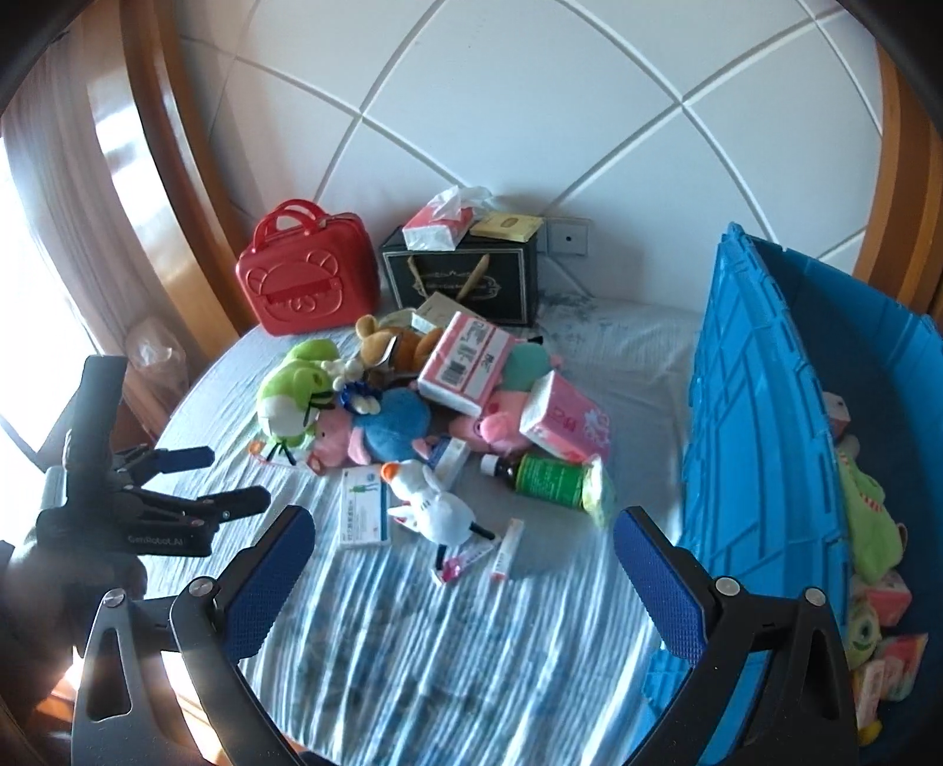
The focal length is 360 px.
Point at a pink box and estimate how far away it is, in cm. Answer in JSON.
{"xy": [561, 421], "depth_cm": 42.4}
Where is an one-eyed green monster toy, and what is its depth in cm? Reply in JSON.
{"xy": [296, 389], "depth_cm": 47.3}
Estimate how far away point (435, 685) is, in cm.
31.6
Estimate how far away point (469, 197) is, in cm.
58.1
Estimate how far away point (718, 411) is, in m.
0.287
